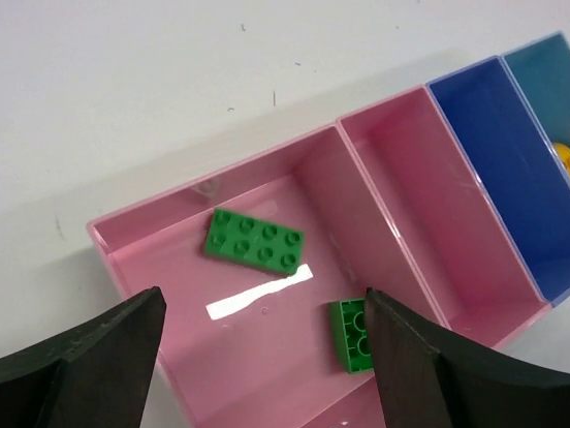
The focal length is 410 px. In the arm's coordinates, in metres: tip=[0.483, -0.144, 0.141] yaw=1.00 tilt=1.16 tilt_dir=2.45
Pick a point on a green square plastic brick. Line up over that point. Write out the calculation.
Green square plastic brick: at (239, 238)
Spot straight below the gripper: (221, 327)
Error right in the picture: about 0.007 m
Error up in the picture: about 0.057 m
Picture right, in the arm's axes = (cos(yaw), sin(yaw)) = (cos(1.00), sin(1.00)) = (0.540, 0.841)
Picture up, in the arm's axes = (-sin(yaw), cos(yaw)) = (-0.841, 0.540)
Move = error right * picture right + error up * picture up = 0.007 * (0.540, 0.841) + 0.057 * (-0.841, 0.540) = (-0.044, 0.037) m
Goal = tip + move = (0.483, -0.144) + (-0.044, 0.037) = (0.439, -0.107) m
Distance to move = sqrt((-0.044)^2 + 0.037^2) = 0.057 m
Lined up to begin with (within 0.02 m)? 0.057 >= 0.02, so no
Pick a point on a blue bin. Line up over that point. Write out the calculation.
Blue bin: at (556, 235)
Spot straight below the gripper: (221, 327)
Error right in the picture: about 0.246 m
Error up in the picture: about 0.068 m
Picture right, in the arm's axes = (cos(yaw), sin(yaw)) = (cos(1.00), sin(1.00)) = (0.540, 0.841)
Picture up, in the arm's axes = (-sin(yaw), cos(yaw)) = (-0.841, 0.540)
Move = error right * picture right + error up * picture up = 0.246 * (0.540, 0.841) + 0.068 * (-0.841, 0.540) = (0.076, 0.244) m
Goal = tip + move = (0.483, -0.144) + (0.076, 0.244) = (0.559, 0.100) m
Distance to move = sqrt(0.076^2 + 0.244^2) = 0.256 m
Lined up to begin with (within 0.02 m)? 0.256 >= 0.02, so no
